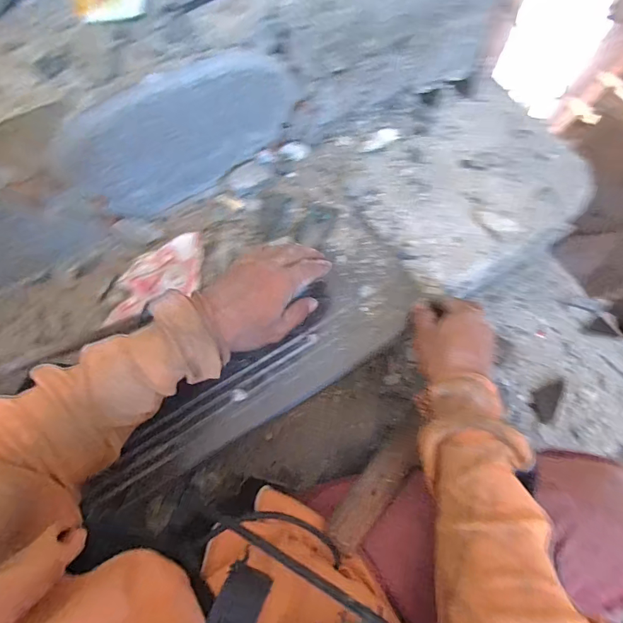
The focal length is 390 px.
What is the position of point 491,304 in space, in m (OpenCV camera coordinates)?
(0.291, -0.012, 0.627)

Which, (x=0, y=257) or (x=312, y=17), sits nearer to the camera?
(x=312, y=17)

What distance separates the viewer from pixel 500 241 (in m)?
0.480

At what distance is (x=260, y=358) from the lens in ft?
1.440

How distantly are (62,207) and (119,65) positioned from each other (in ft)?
0.536

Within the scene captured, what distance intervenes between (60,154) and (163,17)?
156mm

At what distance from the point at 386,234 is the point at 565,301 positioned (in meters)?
0.344

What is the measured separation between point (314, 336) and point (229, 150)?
0.248 metres

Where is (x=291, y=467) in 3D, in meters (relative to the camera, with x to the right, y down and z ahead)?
(-0.027, 0.221, 0.565)

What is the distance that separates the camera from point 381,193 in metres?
0.502

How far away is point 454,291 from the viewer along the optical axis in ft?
1.585

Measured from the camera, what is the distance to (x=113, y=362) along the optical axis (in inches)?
12.56

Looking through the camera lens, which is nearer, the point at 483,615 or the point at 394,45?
the point at 483,615

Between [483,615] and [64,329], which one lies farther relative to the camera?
[64,329]

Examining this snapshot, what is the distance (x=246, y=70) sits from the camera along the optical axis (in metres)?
0.396

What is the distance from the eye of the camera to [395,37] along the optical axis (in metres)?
0.452

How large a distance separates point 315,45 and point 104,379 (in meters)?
0.379

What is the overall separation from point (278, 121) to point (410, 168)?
17.9cm

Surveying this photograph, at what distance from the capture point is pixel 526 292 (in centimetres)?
62.3

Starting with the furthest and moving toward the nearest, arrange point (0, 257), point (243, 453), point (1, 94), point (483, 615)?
point (243, 453) → point (0, 257) → point (1, 94) → point (483, 615)

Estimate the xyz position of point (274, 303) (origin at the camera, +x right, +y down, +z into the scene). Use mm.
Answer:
(-32, -7, 349)

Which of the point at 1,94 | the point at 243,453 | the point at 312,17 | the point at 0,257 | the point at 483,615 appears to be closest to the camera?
the point at 483,615

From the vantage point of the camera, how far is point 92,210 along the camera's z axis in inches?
17.71
